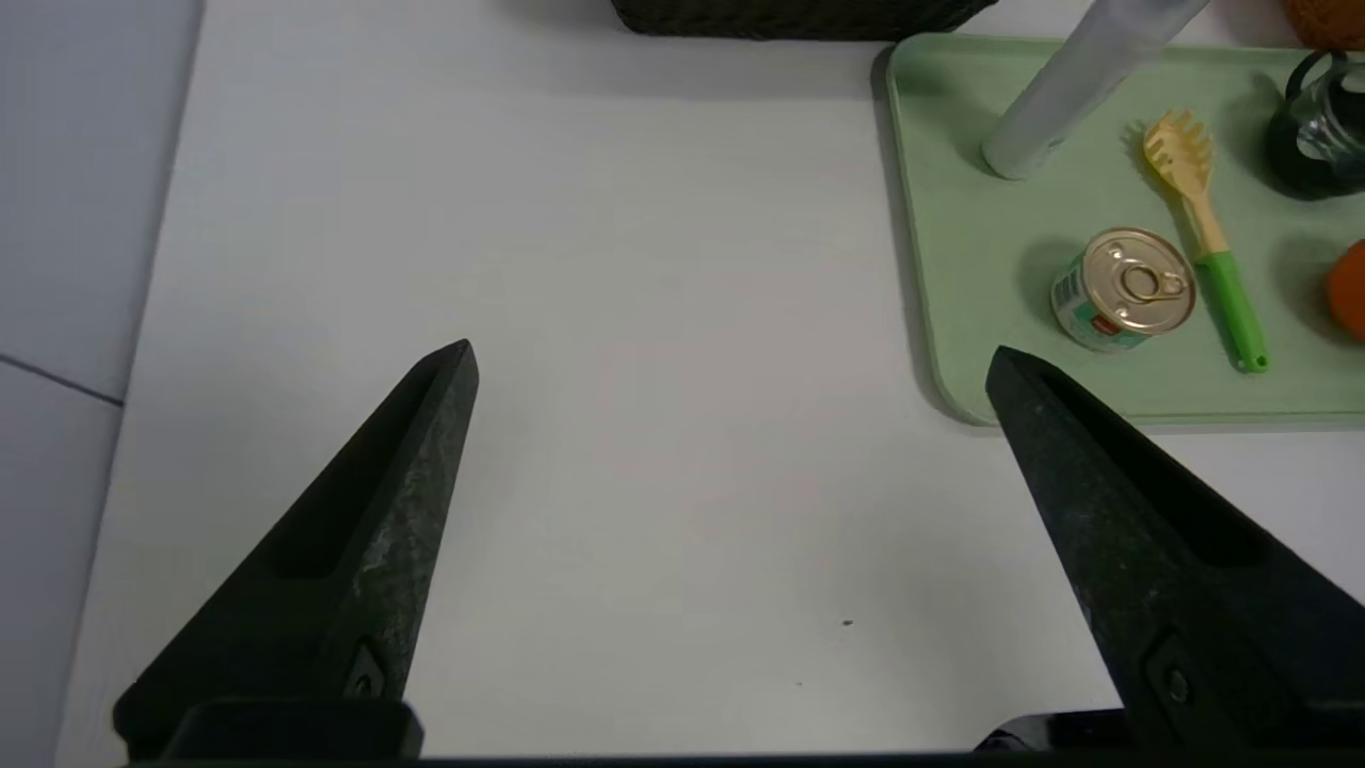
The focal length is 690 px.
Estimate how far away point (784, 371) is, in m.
0.384
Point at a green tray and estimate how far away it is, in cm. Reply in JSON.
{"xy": [1002, 230], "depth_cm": 42.3}
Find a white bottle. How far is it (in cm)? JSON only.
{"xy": [1125, 30], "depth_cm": 32.3}
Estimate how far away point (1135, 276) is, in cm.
38.1
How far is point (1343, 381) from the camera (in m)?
0.409
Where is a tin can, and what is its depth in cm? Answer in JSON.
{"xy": [1125, 284], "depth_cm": 37.7}
